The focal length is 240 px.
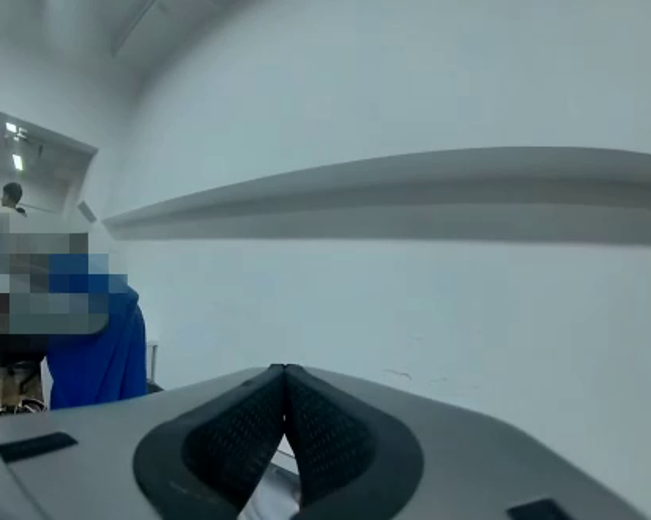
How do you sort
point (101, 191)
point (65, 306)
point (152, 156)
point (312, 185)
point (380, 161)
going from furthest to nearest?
point (101, 191)
point (152, 156)
point (312, 185)
point (380, 161)
point (65, 306)

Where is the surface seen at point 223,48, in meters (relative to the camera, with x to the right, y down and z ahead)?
(-0.538, -1.215, 0.981)

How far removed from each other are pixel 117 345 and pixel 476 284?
25.91 inches

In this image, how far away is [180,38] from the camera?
1.384m

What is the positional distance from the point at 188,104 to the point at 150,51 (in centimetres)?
154.3

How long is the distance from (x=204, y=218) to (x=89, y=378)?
1.013m

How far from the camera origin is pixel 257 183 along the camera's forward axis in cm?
71.9

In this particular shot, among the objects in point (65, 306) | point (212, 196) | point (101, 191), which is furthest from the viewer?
point (101, 191)

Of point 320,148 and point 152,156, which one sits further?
point 152,156

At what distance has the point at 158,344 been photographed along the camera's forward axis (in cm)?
105.1

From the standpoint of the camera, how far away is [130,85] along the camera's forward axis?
1589 mm

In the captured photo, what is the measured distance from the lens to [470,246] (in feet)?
1.831

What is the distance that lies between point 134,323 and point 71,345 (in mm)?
52

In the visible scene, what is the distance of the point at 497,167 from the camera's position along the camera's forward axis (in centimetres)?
49.5

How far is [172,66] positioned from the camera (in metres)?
1.335

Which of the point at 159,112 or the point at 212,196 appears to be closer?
the point at 212,196

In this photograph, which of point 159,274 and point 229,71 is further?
point 159,274

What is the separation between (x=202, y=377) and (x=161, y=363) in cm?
37.1

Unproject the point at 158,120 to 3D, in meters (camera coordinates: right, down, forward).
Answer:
(-1.084, -0.935, 1.187)

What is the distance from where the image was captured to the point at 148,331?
1.112 metres

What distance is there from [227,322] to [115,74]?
2767mm

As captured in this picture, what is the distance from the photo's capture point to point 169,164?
0.974 metres

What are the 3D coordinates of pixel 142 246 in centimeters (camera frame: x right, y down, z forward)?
(-118.6, -7.6, 127.5)
